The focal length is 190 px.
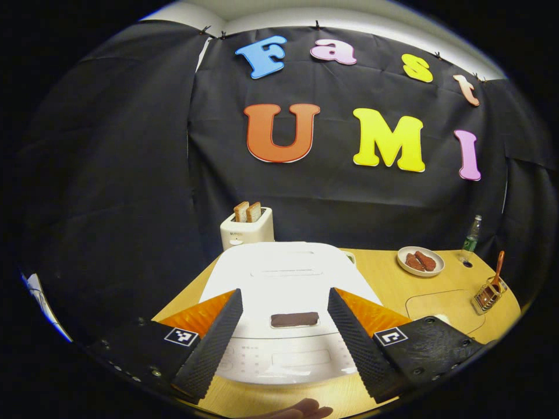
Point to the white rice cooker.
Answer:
(287,273)

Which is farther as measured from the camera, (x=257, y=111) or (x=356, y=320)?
(x=257, y=111)

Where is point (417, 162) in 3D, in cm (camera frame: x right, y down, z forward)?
(57.1, -22.8, 59.9)

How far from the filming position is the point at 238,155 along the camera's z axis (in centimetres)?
72.0

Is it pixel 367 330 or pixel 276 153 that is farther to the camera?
pixel 276 153

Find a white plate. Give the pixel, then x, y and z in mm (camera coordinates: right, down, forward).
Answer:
(420,261), at (484, 204, 482)

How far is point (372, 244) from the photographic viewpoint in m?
0.72

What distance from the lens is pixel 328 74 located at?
57.4 centimetres

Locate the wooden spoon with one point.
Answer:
(499, 265)

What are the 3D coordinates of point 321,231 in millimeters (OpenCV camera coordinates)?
(174, 105, 749)

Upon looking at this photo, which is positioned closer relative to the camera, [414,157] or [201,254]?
[414,157]

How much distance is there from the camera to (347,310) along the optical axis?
10.5 cm

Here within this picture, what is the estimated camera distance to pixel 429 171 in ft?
1.91

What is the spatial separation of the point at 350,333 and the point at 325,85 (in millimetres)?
862

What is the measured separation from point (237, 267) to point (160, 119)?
70.0cm

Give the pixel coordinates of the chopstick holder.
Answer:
[488, 295]

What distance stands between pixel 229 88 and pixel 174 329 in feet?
2.98

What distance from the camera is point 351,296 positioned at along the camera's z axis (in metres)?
0.13

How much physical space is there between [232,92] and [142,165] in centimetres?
50.7

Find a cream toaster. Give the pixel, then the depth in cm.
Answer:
(246, 228), 48.0 cm

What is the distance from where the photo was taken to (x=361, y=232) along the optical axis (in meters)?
0.72

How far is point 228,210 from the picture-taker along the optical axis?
79.8cm
